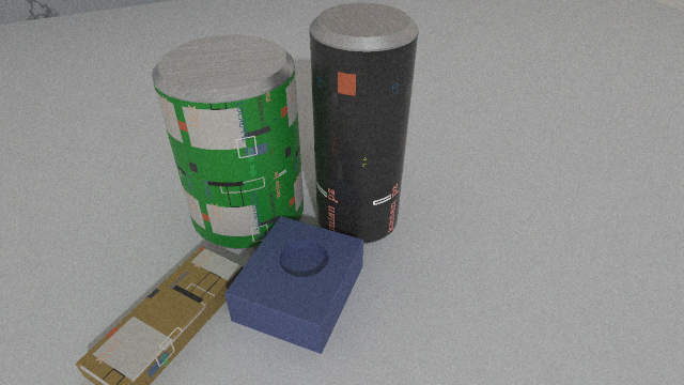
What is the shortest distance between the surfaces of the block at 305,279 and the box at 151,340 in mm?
7 millimeters
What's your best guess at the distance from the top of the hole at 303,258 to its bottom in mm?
6 millimeters
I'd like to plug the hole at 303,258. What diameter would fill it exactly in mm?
26 millimeters
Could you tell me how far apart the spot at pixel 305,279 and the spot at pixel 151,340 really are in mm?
80 millimeters
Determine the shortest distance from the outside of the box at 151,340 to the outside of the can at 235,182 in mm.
10 millimeters
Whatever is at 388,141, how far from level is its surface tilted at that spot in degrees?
90 deg
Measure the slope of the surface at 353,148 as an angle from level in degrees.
90 deg
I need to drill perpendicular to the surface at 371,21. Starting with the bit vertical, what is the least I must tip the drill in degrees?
0 deg
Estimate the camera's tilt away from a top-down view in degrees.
50 deg
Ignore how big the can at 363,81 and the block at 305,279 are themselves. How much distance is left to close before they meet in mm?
11 millimeters
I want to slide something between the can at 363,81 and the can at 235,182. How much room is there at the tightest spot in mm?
10 millimeters
